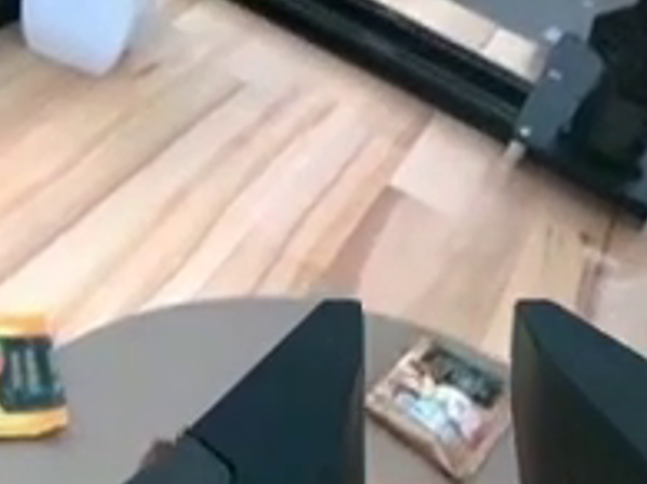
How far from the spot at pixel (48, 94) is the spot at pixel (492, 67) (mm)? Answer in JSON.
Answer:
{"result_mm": 341}
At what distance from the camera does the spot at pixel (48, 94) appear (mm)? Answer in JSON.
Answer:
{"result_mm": 613}
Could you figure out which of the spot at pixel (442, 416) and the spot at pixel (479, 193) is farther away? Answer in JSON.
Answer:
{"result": "spot at pixel (479, 193)"}
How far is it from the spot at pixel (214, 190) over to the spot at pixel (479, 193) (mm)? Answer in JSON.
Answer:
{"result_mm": 187}
